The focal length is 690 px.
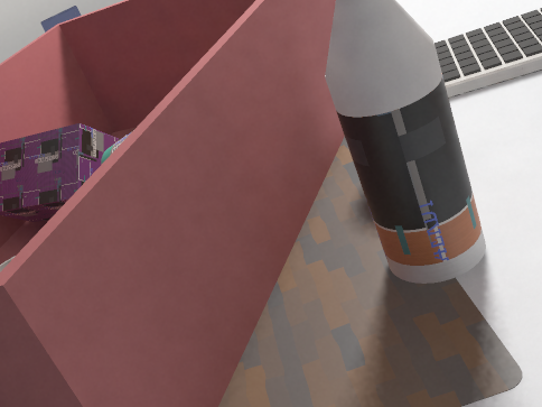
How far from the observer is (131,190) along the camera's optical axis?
384mm

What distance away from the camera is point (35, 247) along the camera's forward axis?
31.5 cm

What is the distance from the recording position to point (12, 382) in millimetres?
336

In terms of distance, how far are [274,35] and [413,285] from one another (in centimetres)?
24.4

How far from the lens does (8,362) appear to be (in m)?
0.33

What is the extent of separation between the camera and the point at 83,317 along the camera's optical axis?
0.34 meters

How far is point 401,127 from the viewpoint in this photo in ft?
1.36

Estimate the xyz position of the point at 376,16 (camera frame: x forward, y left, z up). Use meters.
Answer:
(0.398, -0.059, 0.104)

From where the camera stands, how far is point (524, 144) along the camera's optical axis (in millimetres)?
579

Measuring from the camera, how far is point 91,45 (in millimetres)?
923

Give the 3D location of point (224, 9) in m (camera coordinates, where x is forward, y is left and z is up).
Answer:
(0.837, 0.056, 0.232)

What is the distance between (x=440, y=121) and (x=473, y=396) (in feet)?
0.52

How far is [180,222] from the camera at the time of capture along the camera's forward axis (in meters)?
0.42

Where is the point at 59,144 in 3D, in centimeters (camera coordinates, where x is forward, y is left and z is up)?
(72.0, 22.4, 6.3)

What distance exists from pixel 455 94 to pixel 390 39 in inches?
12.51
